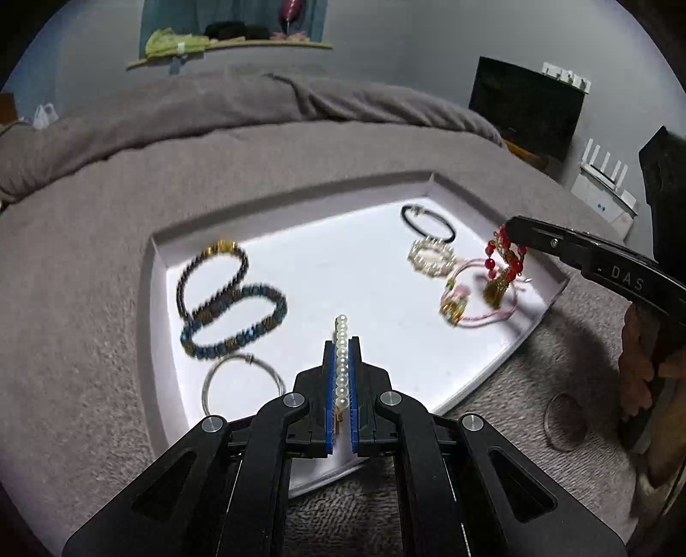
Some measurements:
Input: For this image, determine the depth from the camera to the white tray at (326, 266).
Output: ~19.8 cm
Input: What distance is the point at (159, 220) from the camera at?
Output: ~22.1 cm
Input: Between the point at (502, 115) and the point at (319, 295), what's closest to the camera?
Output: the point at (319, 295)
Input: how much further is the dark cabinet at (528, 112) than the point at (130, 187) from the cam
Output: ~67.9 cm
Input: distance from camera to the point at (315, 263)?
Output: ~19.9 cm
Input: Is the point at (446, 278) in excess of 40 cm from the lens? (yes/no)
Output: no
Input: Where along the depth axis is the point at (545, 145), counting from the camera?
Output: ~95.2 cm
